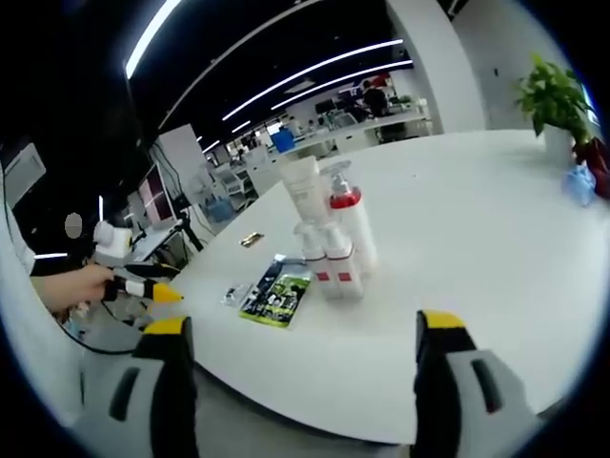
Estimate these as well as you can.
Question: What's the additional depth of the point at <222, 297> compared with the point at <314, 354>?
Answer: 17.2 cm

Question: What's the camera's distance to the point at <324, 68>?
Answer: 421.6 cm

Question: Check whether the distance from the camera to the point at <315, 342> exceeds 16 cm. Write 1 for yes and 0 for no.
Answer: 1

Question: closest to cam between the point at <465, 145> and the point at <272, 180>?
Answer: the point at <465, 145>

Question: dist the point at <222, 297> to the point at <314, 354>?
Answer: 25.1 cm

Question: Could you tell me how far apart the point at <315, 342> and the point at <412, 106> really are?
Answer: 510.6 cm

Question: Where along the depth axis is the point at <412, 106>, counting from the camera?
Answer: 352.4 cm

